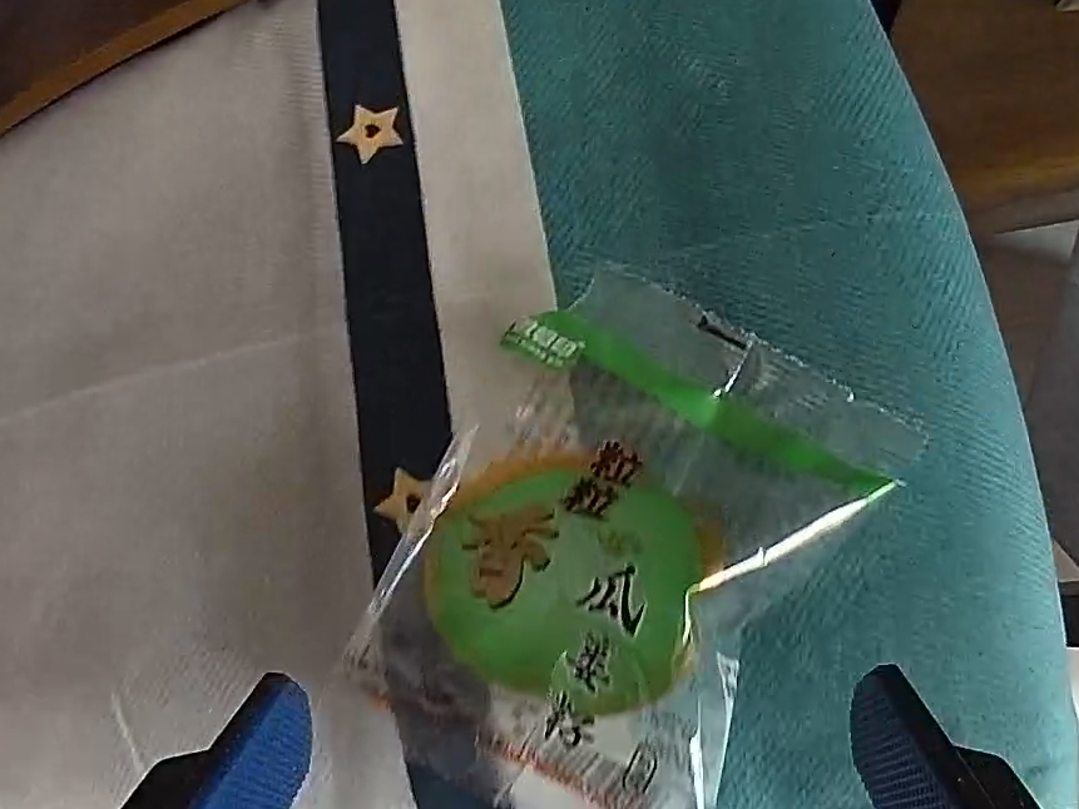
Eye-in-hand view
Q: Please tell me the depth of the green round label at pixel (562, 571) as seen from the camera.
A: Approx. 12.3cm
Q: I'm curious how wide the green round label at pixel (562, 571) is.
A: Approx. 4.8cm
